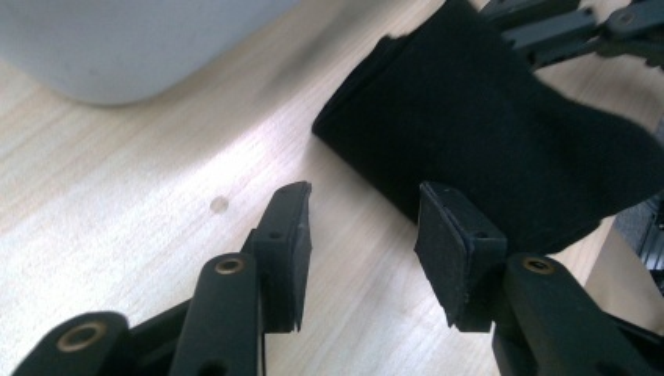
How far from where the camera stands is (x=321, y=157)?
14.1cm

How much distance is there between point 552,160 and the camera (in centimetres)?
11.8

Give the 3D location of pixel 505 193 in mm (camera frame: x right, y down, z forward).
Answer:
(60, 2, 119)

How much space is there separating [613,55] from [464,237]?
129 mm

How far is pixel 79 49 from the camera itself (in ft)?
0.27

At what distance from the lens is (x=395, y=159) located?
12.9 centimetres

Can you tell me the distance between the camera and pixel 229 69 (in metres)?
0.14

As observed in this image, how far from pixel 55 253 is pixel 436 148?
0.434ft

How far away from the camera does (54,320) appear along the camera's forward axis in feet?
0.34

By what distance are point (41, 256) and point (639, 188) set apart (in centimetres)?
19.4

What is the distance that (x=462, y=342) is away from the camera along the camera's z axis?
14.2 cm

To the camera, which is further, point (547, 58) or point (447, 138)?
point (547, 58)

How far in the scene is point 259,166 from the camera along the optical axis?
0.13m

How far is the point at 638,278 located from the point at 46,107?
0.40 m

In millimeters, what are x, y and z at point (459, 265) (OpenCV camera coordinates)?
(27, 17, 73)

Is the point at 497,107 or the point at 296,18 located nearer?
the point at 497,107

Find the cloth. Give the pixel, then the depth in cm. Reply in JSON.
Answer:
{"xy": [501, 133], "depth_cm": 12.0}

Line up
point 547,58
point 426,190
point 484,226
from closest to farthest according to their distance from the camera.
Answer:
1. point 484,226
2. point 426,190
3. point 547,58
